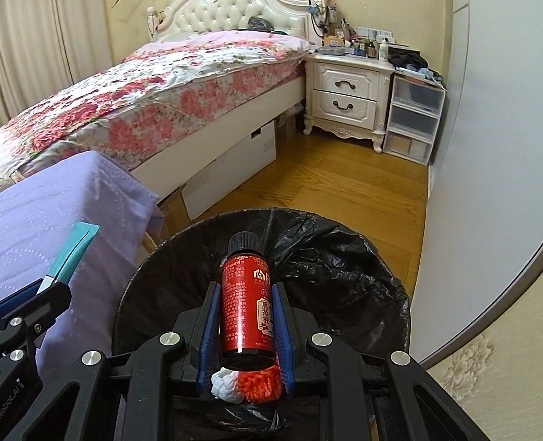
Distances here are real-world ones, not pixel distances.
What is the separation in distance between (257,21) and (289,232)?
1.927 m

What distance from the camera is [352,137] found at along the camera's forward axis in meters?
1.659

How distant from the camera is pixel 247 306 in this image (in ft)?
0.332

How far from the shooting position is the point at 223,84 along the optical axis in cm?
88.6

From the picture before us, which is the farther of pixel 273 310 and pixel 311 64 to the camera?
pixel 311 64

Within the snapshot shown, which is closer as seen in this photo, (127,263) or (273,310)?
(273,310)

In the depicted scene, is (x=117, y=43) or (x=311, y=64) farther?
(x=117, y=43)

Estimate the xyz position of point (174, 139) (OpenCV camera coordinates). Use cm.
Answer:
(-31.9, -27.2, 79.3)

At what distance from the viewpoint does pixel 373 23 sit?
130.5 cm

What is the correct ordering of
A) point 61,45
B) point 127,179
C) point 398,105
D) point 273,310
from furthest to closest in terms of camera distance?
1. point 61,45
2. point 398,105
3. point 127,179
4. point 273,310

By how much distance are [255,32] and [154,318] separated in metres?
1.684

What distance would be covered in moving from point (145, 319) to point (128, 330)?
0.027m

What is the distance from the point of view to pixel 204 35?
59.21 inches

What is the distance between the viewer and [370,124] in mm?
1410

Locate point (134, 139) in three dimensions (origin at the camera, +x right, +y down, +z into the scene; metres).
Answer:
(-0.391, -0.238, 0.652)

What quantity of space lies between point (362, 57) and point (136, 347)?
1751 mm

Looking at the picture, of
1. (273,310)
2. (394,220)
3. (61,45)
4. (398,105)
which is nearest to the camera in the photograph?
(273,310)

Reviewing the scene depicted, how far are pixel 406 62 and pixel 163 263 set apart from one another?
157.7 centimetres

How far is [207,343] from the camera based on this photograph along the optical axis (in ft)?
0.250

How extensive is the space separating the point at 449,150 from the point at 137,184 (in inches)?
43.37

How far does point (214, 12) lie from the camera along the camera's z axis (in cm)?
163.6

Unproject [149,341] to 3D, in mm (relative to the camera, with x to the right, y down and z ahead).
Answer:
(-38, 39, 70)

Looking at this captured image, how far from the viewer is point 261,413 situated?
0.223 m
